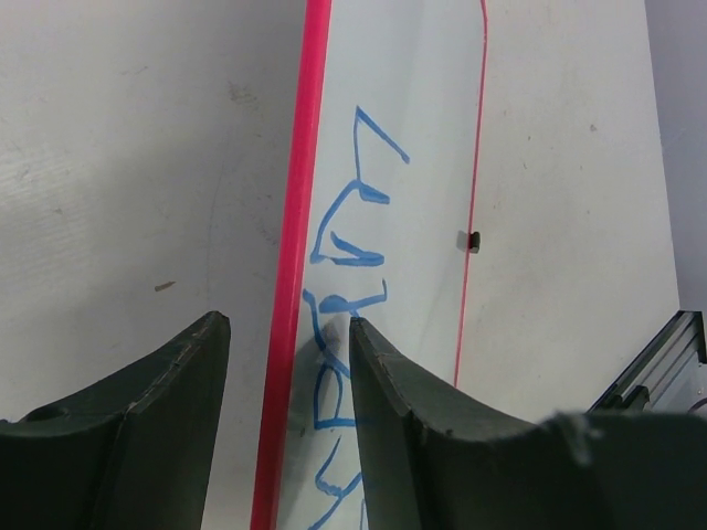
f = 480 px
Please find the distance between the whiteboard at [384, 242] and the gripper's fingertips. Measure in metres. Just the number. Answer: 0.06
